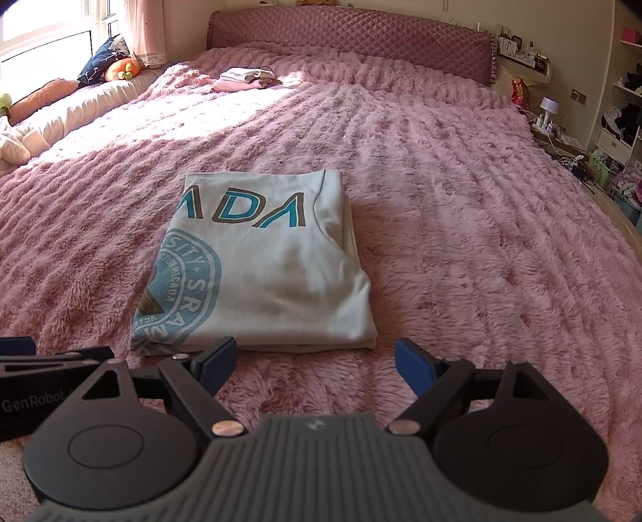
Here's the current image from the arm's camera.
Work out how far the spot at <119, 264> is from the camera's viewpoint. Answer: Depth: 0.348m.
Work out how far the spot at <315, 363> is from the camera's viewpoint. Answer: Depth: 0.269m.
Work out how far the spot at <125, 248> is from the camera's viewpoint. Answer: Depth: 0.371m.
